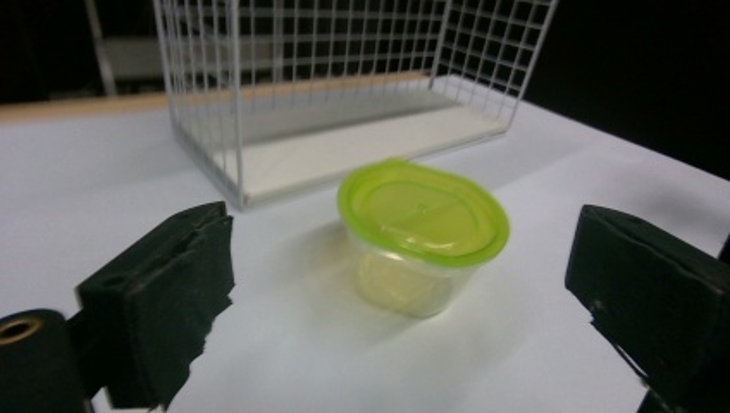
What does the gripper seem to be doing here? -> It seems to be reaching with open jaws to pick up a small lidded container.
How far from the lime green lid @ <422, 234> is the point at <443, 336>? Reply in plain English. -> Roughly 6.8 centimeters in a straight line.
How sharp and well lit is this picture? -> The picture is somewhat blurry and grainy, with a bright tabletop against a dark background.
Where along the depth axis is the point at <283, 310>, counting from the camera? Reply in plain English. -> 22.2 centimeters or so.
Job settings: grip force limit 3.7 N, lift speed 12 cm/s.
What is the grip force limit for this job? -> 3.7 N
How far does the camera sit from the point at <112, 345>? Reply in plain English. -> It's 5.8 centimeters away.
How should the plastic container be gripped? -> Gently, by its sides, without crushing it
